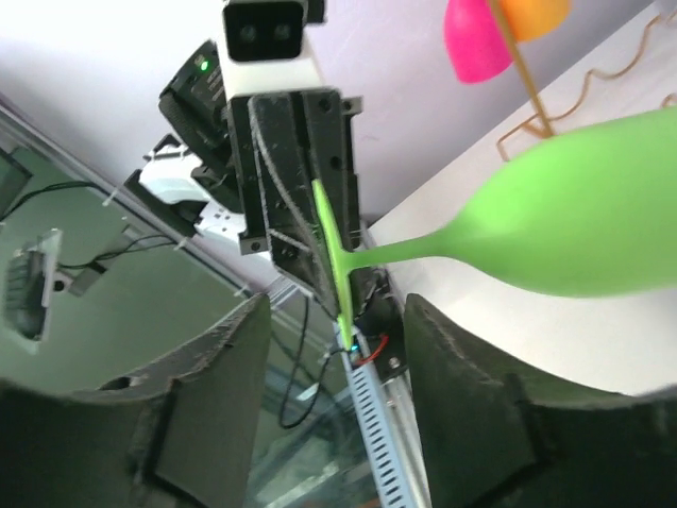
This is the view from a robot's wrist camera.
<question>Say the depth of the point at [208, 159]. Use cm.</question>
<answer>35.2 cm</answer>
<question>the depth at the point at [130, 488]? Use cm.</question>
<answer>5.7 cm</answer>
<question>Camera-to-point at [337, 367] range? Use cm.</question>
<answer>70.9 cm</answer>
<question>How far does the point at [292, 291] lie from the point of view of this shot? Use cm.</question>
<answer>89.7 cm</answer>
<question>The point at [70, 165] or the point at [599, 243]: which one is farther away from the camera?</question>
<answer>The point at [70, 165]</answer>
